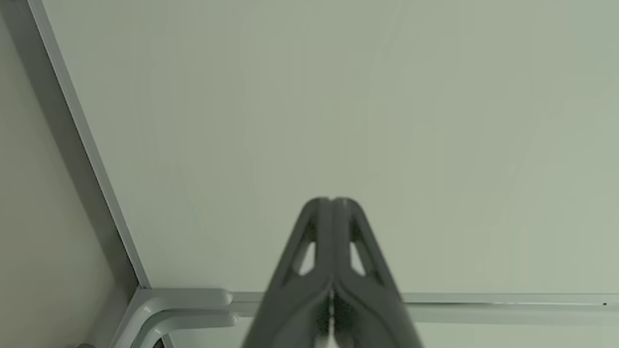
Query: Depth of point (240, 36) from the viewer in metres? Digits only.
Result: 0.645
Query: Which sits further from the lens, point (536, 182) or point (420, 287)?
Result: point (420, 287)
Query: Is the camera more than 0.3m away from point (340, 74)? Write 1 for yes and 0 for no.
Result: 1
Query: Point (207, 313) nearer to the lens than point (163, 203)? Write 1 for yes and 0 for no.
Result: 0
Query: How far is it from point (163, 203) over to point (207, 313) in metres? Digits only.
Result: 0.274
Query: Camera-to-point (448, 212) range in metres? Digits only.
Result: 0.776
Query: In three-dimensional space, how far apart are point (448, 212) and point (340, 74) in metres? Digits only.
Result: 0.291
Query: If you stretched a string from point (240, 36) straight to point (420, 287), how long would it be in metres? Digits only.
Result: 0.540
